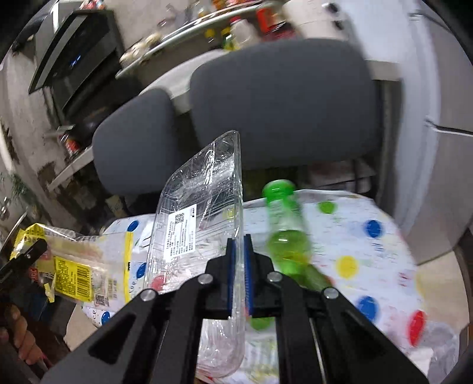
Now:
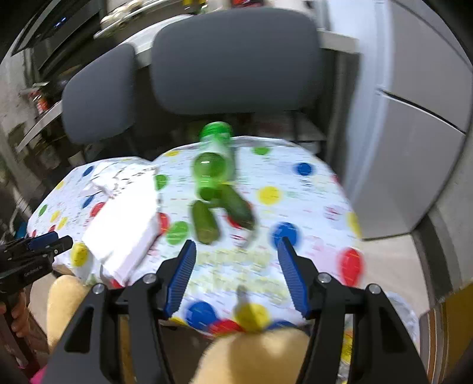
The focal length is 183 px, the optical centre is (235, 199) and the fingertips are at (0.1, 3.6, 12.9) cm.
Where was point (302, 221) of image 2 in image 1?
[379, 292]
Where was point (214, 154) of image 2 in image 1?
[292, 231]
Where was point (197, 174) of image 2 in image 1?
[274, 252]
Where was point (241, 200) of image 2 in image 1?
[321, 276]
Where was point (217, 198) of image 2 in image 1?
[298, 277]
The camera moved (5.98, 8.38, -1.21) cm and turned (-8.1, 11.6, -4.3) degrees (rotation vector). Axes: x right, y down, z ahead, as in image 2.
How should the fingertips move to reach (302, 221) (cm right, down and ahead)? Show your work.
In image 1: (379, 292)
Lens distortion: too large to triangulate
Estimated depth ≈ 22.8 cm
Right of the camera ≈ 8.8 cm
Down from the camera ≈ 2.9 cm
Offset = (right, down, depth) − fingertips = (8.8, 2.9, 22.8) − (0.1, 3.6, 12.9) = (8.7, -0.7, 9.9) cm
Between the fingers? no
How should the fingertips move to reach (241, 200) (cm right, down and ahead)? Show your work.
In image 1: (321, 276)
Lens distortion: too large to triangulate
Estimated depth ≈ 24.1 cm
Right of the camera = (x − centre x) × depth ÷ focal length = (241 − 235) × 24.1 ÷ 183 = 0.8 cm
Down from the camera = (y − centre y) × depth ÷ focal length = (200 − 199) × 24.1 ÷ 183 = 0.1 cm
Offset = (right, down, depth) − fingertips = (0.8, 0.1, 24.1) − (0.1, 3.6, 12.9) = (0.7, -3.5, 11.2) cm
Between the fingers? no
